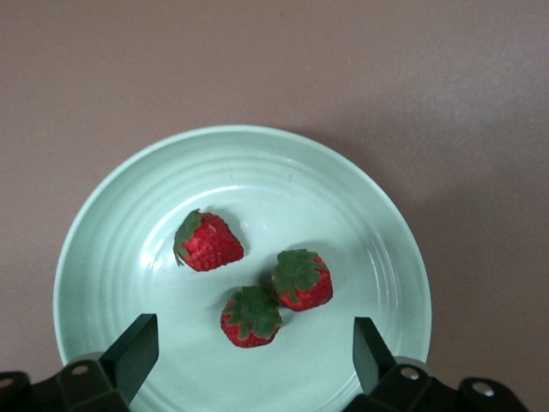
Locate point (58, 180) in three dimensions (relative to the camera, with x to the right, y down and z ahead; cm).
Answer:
(-13.2, -1.8, 20.0)

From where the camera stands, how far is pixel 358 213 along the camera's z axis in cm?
17.6

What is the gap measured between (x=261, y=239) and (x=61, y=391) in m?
0.115

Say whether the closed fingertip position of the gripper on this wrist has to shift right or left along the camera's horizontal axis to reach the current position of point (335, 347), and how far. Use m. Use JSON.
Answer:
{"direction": "right", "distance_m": 0.044}

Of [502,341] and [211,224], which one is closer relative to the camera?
[211,224]

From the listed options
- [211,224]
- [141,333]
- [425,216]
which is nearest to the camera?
[141,333]

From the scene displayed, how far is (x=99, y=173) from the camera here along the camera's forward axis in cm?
19.8

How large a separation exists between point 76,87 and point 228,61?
9.2 cm

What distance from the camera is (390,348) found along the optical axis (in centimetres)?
18.0

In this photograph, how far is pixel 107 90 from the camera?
194 mm

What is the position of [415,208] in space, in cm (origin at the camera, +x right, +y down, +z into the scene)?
(7.9, -0.1, 19.0)

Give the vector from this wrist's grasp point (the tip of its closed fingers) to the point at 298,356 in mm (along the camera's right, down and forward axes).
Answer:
(23, 24, 30)

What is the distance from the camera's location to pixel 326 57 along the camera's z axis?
186 mm

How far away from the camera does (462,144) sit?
0.610ft

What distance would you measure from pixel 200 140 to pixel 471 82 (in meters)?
0.152

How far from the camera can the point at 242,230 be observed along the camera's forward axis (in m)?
0.191

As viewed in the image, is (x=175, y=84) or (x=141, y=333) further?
(x=175, y=84)

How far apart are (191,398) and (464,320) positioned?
6.62 inches

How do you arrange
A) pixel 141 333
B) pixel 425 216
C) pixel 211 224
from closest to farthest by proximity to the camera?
1. pixel 141 333
2. pixel 211 224
3. pixel 425 216

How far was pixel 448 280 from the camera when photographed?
0.191 meters

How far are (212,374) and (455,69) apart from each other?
0.224m

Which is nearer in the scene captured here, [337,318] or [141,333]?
[141,333]

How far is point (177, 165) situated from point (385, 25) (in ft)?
0.455

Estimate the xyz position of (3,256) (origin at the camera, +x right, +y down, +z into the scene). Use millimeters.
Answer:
(-170, 29, 205)

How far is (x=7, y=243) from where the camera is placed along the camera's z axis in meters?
0.204

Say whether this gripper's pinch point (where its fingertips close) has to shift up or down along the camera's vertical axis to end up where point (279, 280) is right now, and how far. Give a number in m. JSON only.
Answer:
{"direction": "up", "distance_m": 0.026}

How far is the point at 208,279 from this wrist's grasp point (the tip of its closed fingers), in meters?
0.048
